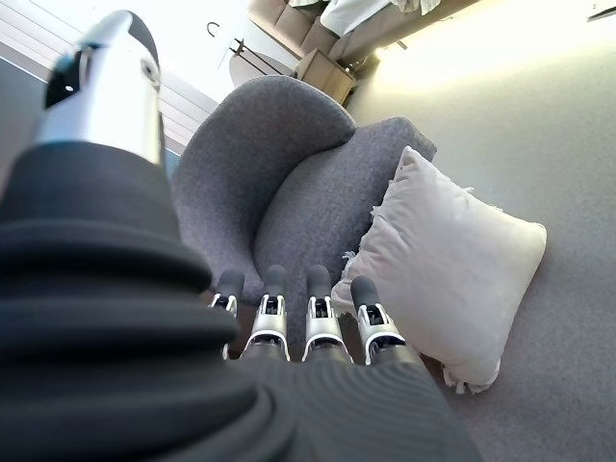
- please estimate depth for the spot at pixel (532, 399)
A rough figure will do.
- 582mm
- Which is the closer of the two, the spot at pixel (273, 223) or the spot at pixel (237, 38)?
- the spot at pixel (273, 223)
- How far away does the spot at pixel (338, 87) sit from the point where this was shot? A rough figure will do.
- 2022mm
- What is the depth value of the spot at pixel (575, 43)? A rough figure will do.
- 863mm
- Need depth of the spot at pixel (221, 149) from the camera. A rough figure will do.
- 1184mm
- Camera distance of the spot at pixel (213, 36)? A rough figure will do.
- 1962mm
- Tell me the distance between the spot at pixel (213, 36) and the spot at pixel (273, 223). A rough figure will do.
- 1560mm
